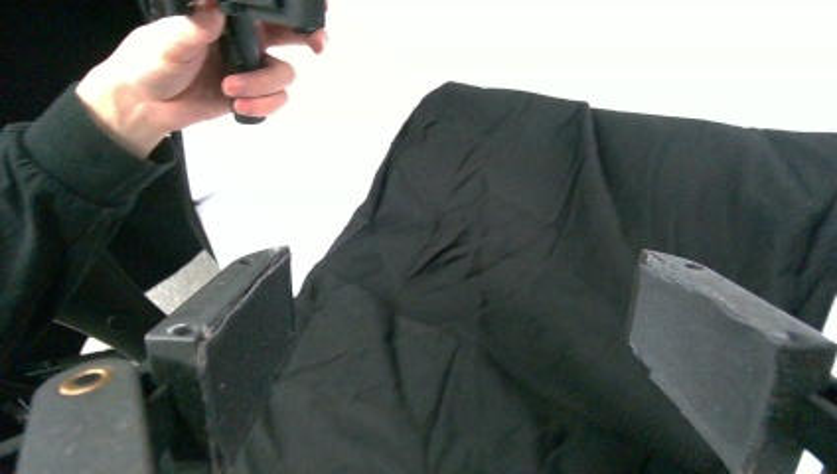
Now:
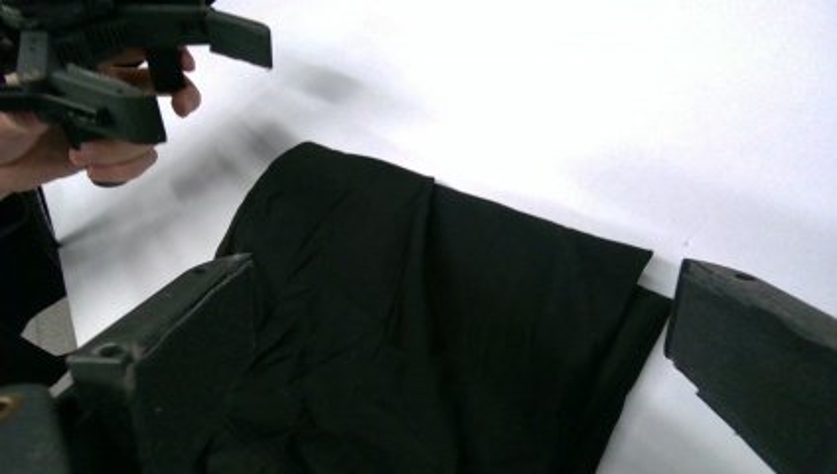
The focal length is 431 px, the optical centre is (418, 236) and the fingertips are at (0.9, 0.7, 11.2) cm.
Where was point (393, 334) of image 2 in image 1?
[571, 231]
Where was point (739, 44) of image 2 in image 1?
out of view
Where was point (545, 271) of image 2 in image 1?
[737, 161]
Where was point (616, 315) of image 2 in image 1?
[831, 188]
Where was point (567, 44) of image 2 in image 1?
out of view
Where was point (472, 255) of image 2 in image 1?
[645, 161]
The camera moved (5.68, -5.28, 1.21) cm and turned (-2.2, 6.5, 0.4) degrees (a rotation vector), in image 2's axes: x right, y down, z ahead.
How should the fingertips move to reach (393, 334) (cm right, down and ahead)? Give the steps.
In image 1: (571, 231)
Lens distortion: small
With the camera's turn undone = (571, 231) rotated by (2.2, -6.5, -0.4) degrees = (518, 214)
Shift in x = 518 − 393 = 125 px
Pixels from centre = 518 − 418 = 100 px
Depth = (focal length × move right − pixels from centre × move ahead) ÷ shift = (431 × 5.68 − 100 × 1.21) ÷ 125 = (2448.08 − 121) ÷ 125 = 2327.08 ÷ 125 = 18.6 cm
Right of the camera = (x − centre x) × depth ÷ focal length = (393 − 418) × 18.6 ÷ 431 = -1.1 cm
Down from the camera = (y − centre y) × depth ÷ focal length = (334 − 236) × 18.6 ÷ 431 = 4.2 cm
Offset = (right, down, depth) − fingertips = (-1.1, 4.2, 18.6) − (0.9, 0.7, 11.2) = (-2.0, 3.5, 7.4) cm
Between the fingers? no
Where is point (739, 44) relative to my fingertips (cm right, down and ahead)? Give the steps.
In image 1: out of view, so can't triangulate
Depth ≈ 19.5 cm
Right of the camera ≈ 14.7 cm
Down from the camera ≈ -8.8 cm
Offset = (right, down, depth) − fingertips = (14.7, -8.8, 19.5) − (0.9, 0.7, 11.2) = (13.8, -9.5, 8.3) cm
Between the fingers? no
